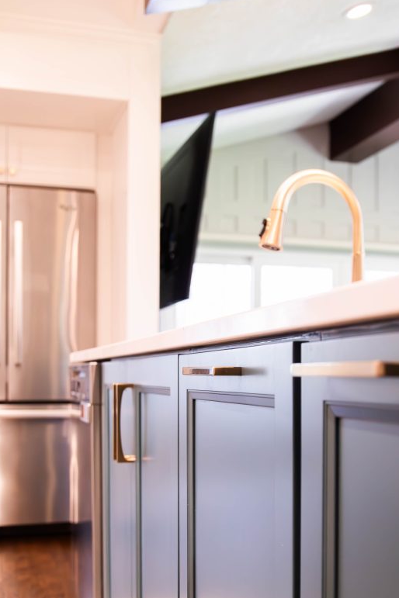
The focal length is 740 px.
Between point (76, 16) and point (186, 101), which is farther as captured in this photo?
point (186, 101)

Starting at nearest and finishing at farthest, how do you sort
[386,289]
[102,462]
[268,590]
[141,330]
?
[386,289] < [268,590] < [102,462] < [141,330]

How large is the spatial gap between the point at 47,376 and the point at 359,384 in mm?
3678

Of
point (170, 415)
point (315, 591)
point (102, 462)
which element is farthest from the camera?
point (102, 462)

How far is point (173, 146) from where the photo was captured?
19.5ft

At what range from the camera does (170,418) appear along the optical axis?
4.39ft

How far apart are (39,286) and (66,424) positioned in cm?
79

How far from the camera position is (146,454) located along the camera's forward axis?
1530mm

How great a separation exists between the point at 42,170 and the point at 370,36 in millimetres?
2397

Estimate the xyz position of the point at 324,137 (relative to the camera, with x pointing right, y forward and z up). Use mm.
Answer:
(1172, 7033, 1480)

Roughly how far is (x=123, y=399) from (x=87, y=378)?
1.83 feet

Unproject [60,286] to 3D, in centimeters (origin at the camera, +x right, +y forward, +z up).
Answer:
(-77, 422, 6)

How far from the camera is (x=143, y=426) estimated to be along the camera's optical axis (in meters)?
1.57

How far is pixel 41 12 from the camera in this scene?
3.83 metres

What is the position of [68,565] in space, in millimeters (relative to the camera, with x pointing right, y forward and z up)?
(-615, 3373, -1251)

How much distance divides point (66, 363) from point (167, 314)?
7.91 ft

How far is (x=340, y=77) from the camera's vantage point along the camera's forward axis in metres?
5.38

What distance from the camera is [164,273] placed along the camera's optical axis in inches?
165

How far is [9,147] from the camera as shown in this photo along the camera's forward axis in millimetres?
4304

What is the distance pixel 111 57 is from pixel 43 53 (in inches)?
13.0

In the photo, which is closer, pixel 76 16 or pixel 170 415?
pixel 170 415

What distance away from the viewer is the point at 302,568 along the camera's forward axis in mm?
744
